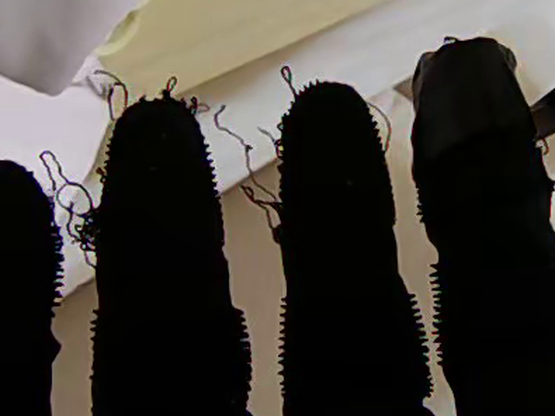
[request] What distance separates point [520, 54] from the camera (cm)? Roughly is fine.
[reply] 56 centimetres
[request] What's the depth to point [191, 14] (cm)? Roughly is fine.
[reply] 40 centimetres
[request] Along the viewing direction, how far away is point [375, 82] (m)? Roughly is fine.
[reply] 0.55 metres
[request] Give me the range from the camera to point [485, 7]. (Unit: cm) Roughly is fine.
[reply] 57 centimetres
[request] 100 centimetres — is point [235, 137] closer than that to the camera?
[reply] yes
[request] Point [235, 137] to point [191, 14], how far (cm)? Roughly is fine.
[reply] 14 centimetres
